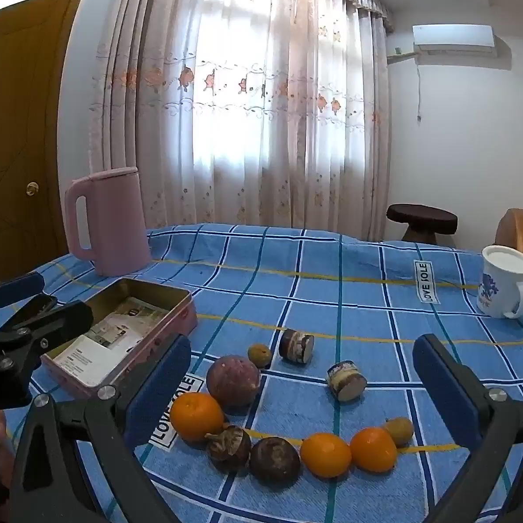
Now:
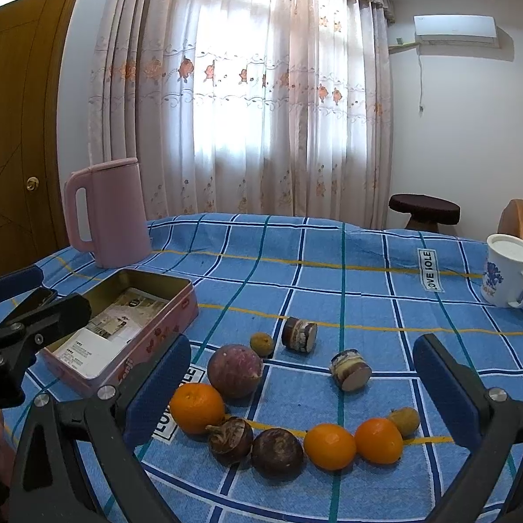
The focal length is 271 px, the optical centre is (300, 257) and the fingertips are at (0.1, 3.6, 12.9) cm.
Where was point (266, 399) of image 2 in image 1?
[264, 409]
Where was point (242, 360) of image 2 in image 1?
[240, 370]
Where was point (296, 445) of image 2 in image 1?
[293, 453]
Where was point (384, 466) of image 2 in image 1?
[379, 474]
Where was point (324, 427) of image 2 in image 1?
[320, 436]
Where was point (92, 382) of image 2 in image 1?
[93, 389]
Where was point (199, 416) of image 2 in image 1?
[198, 425]
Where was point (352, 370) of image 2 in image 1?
[348, 381]
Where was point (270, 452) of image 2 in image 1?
[267, 460]
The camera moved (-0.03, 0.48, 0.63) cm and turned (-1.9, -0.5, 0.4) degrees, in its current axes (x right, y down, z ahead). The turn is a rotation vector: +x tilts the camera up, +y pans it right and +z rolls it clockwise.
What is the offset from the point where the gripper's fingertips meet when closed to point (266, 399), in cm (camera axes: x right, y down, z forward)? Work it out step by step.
Match in image 1: (264, 409)
Lens distortion: too large to triangulate
Depth ~ 22.2 cm
Right of the camera ~ -3.1 cm
Down from the camera ~ 13.0 cm
Offset = (right, down, depth) - fingertips = (-3.1, 13.0, 22.2) - (0.1, 3.6, 12.9) = (-3.2, 9.4, 9.3) cm
Is that point where the fingertips would close? no
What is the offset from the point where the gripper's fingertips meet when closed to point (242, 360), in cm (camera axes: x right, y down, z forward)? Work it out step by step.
Match in image 1: (240, 370)
Lens distortion: small
Corrected for the turn = (240, 370) rotated by (1.9, 0.5, -0.4) degrees = (244, 360)
Disparity in x = 244 - 242 = 2 px, too small to triangulate
Depth ~ 21.5 cm
Right of the camera ~ -5.0 cm
Down from the camera ~ 8.8 cm
Offset = (right, down, depth) - fingertips = (-5.0, 8.8, 21.5) - (0.1, 3.6, 12.9) = (-5.1, 5.2, 8.6) cm
Is that point where the fingertips would close? no
